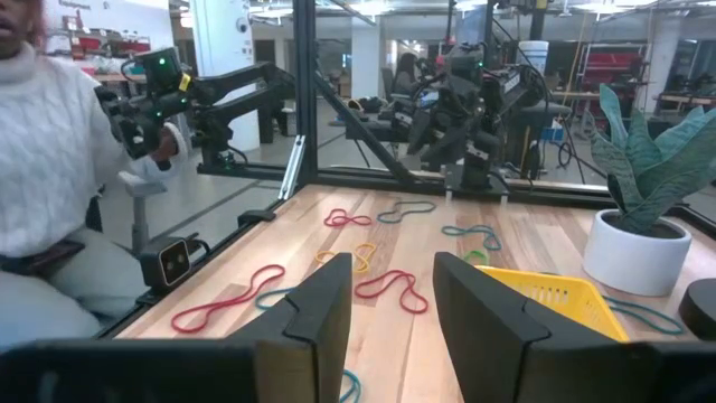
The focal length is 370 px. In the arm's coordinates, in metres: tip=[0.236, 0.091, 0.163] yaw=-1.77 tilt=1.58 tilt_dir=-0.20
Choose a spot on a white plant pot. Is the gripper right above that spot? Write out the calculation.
White plant pot: pixel (634, 262)
Going straight down, the gripper lands: below the picture
Error right in the picture ≈ 0.317 m
Error up in the picture ≈ 0.277 m
Picture right, in the arm's axes = (cos(yaw), sin(yaw)) = (cos(-1.77), sin(-1.77)) = (-0.198, -0.980)
Picture up, in the arm's axes = (-sin(yaw), cos(yaw)) = (0.980, -0.198)
Move = error right × picture right + error up × picture up = 0.317 × (-0.198, -0.980) + 0.277 × (0.980, -0.198) = (0.209, -0.366) m
New position = tip + move = (0.236, 0.091) + (0.209, -0.366) = (0.445, -0.275) m
Length of the move = √(0.209² + (-0.366)²) = 0.421 m
Lined up (within 0.02 m)? 0.421 ≥ 0.02, so no
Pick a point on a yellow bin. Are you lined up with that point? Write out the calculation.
Yellow bin: pixel (567, 294)
Going straight down, the gripper lands: below the picture
Error right in the picture ≈ 0.195 m
Error up in the picture ≈ 0.200 m
Picture right, in the arm's axes = (cos(yaw), sin(yaw)) = (cos(-1.77), sin(-1.77)) = (-0.198, -0.980)
Picture up, in the arm's axes = (-sin(yaw), cos(yaw)) = (0.980, -0.198)
Move = error right × picture right + error up × picture up = 0.195 × (-0.198, -0.980) + 0.200 × (0.980, -0.198) = (0.157, -0.231) m
New position = tip + move = (0.236, 0.091) + (0.157, -0.231) = (0.393, -0.140) m
Length of the move = √(0.157² + (-0.231)²) = 0.279 m
Lined up (within 0.02 m)? 0.279 ≥ 0.02, so no
